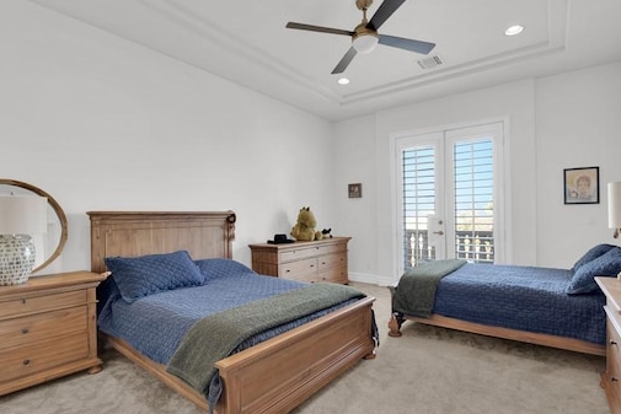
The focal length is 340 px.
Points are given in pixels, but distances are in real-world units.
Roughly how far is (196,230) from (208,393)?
2.32 meters

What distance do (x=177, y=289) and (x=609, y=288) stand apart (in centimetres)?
303

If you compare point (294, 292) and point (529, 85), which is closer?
point (294, 292)

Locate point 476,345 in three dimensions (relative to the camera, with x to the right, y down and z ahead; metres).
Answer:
(1.49, 1.24, 2.92)

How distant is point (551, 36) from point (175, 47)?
370 centimetres

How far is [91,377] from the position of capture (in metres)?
2.49

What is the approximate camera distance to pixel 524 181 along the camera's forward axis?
4.22 metres

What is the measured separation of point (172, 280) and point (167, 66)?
2267mm

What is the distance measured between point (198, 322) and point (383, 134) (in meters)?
4.30

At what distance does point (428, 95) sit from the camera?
15.6 feet

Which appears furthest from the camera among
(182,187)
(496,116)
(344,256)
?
(344,256)

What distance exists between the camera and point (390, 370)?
251cm

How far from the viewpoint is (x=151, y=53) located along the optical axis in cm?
351

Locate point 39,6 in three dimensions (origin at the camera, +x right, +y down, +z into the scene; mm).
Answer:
(-2164, -1603, 2814)

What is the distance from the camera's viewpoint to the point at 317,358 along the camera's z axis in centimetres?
221

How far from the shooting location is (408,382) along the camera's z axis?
2.32 metres

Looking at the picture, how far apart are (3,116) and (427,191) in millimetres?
4705

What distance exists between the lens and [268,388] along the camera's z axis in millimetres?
1858

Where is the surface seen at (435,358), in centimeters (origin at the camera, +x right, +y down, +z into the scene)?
(104, 125, 270)

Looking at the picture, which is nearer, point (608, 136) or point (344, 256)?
point (608, 136)

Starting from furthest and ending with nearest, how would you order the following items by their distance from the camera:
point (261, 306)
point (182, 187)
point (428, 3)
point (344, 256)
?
1. point (344, 256)
2. point (182, 187)
3. point (428, 3)
4. point (261, 306)

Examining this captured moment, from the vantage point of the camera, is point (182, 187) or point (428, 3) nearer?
point (428, 3)

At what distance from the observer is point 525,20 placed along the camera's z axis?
3.02 metres
